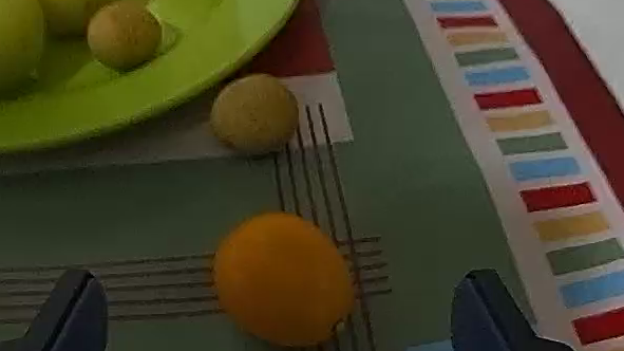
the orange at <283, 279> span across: 0.036m
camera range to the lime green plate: 0.256m
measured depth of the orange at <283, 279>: 0.155m
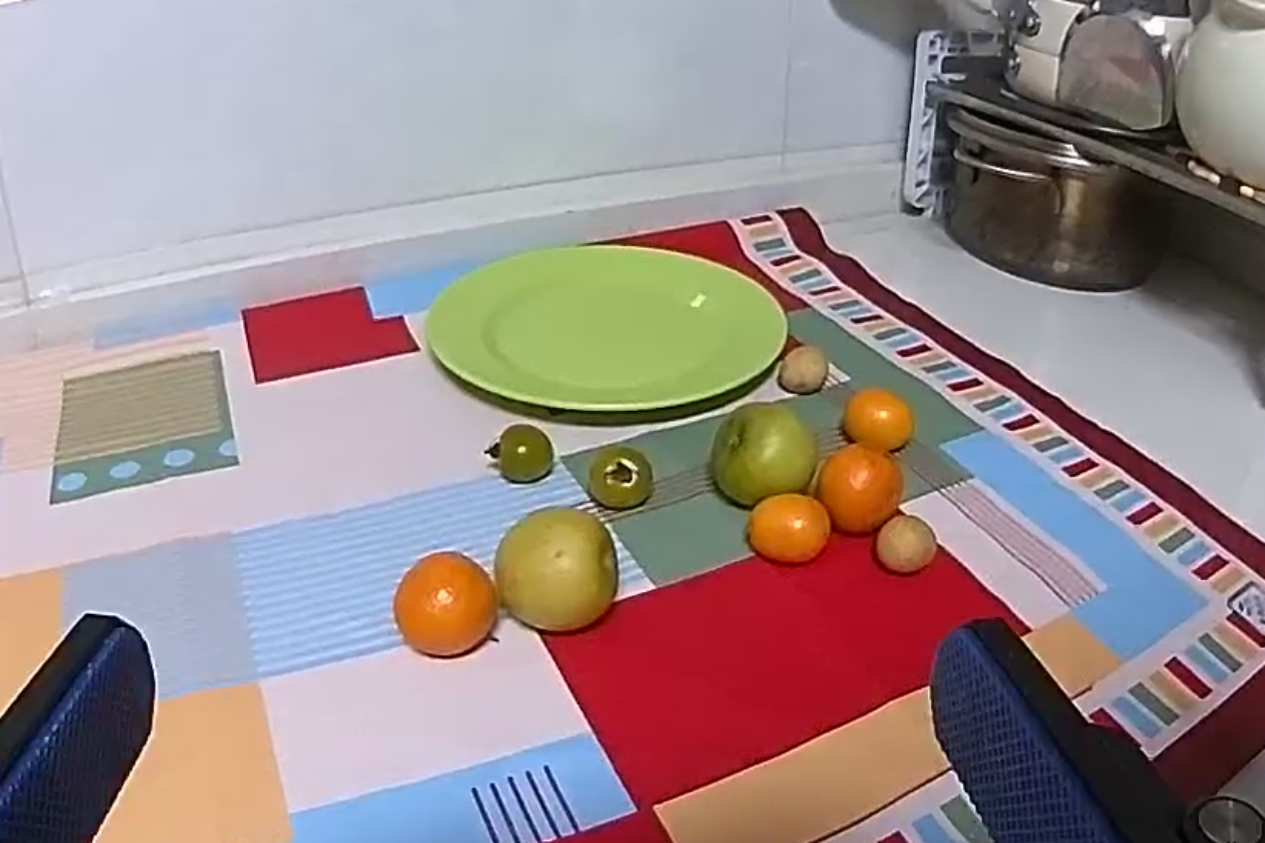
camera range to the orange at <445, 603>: 0.347m
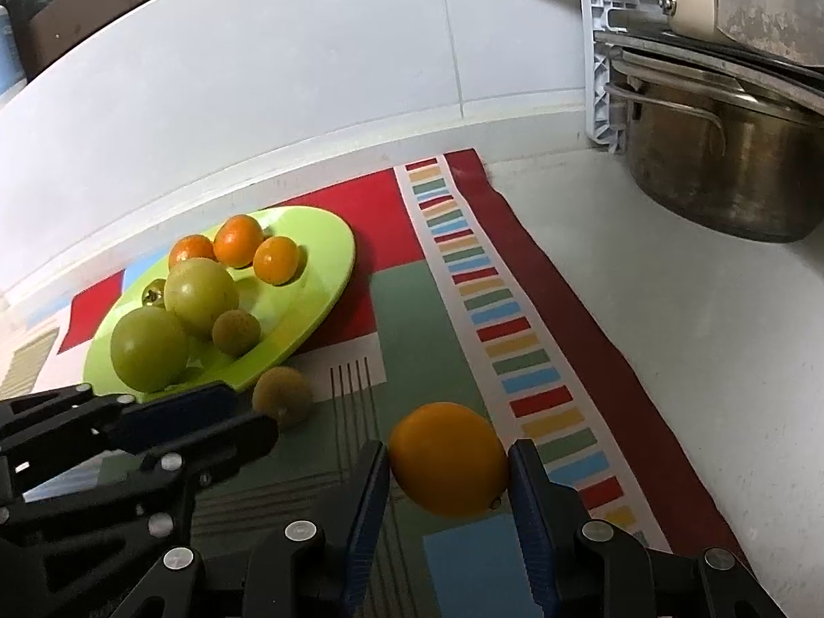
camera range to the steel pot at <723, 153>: 0.214m
